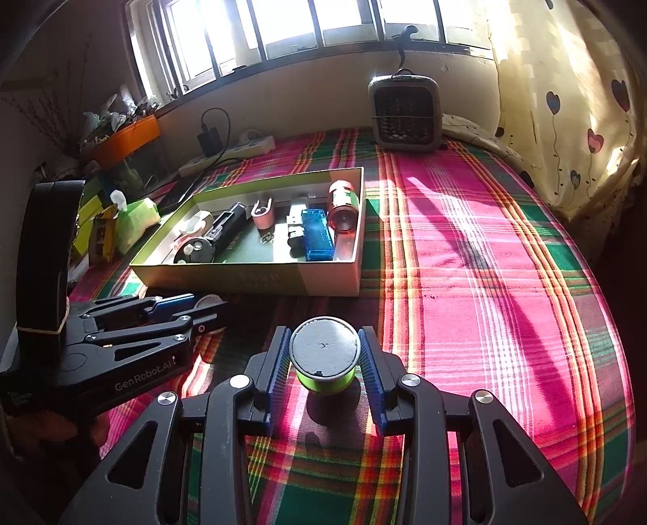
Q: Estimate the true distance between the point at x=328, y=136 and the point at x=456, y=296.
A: 18.5 inches
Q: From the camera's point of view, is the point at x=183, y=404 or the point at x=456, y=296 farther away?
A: the point at x=456, y=296
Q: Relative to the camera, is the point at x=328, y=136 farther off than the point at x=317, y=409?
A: yes
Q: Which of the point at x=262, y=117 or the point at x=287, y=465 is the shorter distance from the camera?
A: the point at x=287, y=465
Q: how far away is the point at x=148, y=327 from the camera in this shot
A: 4.4 inches
